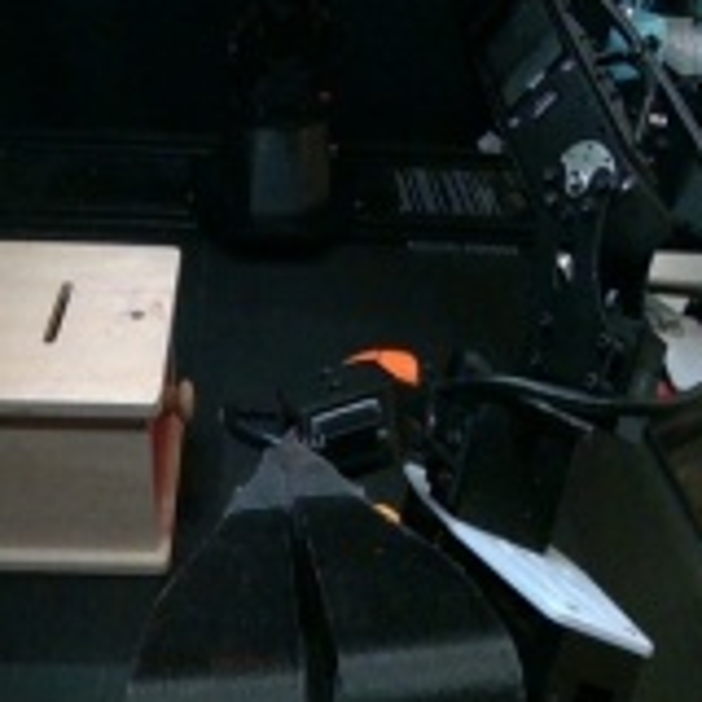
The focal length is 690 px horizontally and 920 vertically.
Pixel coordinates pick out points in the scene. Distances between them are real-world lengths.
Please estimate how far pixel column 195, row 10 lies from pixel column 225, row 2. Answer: That's roughly 4.1cm.
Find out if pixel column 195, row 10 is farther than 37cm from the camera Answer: yes
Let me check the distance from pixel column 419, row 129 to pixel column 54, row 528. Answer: Around 69.6cm, point to point.
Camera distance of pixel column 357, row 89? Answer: The depth is 95.1cm.
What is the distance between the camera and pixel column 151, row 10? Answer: 87.9cm.
